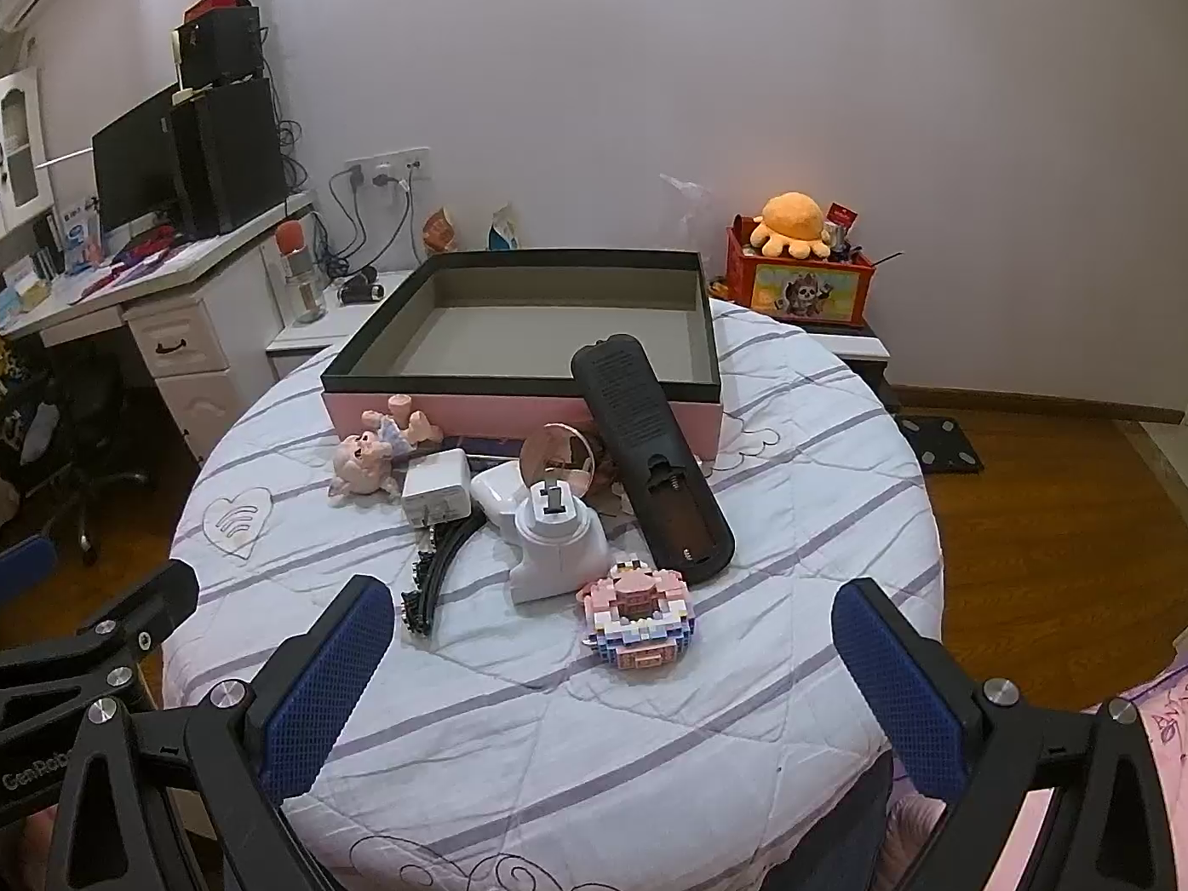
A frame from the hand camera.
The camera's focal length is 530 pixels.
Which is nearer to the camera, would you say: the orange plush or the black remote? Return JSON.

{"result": "black remote"}

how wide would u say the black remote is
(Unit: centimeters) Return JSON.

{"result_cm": 4.2}

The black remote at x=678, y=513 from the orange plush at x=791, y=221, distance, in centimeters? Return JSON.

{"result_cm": 100.7}

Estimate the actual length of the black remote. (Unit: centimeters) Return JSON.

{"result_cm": 15.1}

